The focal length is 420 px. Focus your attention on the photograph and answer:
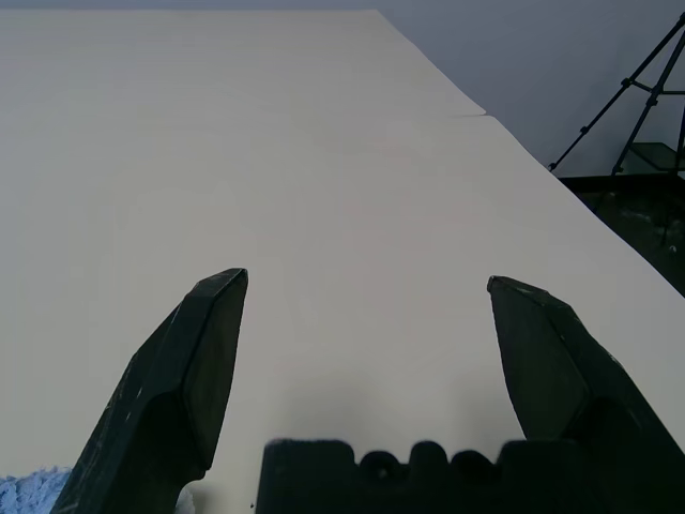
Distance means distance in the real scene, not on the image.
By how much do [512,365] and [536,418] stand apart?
0.016 m

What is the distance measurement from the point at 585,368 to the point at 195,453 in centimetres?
7.6

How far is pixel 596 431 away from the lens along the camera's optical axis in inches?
2.99

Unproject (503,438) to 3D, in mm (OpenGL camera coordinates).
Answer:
(71, -78, -179)

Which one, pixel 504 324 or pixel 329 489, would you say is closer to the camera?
pixel 329 489

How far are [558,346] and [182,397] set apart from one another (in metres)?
0.074

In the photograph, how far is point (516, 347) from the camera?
105mm

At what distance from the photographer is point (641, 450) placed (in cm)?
6.6

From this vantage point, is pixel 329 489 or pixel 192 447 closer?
pixel 329 489

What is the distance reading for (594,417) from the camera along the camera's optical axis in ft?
0.250

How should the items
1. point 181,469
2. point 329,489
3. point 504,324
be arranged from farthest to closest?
1. point 504,324
2. point 181,469
3. point 329,489

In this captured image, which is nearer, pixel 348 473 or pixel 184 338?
pixel 348 473

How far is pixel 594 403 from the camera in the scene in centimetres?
7.4

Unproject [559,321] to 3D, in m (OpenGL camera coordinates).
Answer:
(0.048, -0.014, -0.091)

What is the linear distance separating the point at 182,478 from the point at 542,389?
3.00 inches

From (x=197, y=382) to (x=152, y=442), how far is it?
13 millimetres

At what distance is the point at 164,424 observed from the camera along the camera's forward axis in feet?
0.238

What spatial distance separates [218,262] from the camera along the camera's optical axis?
0.265 metres

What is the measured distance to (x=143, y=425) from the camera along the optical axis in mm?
68

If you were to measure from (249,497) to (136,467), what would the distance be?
115mm

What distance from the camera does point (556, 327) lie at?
0.293 ft

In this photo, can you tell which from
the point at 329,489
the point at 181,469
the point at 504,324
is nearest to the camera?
the point at 329,489

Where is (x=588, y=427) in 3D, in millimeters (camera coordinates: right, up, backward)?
(47, -32, -78)
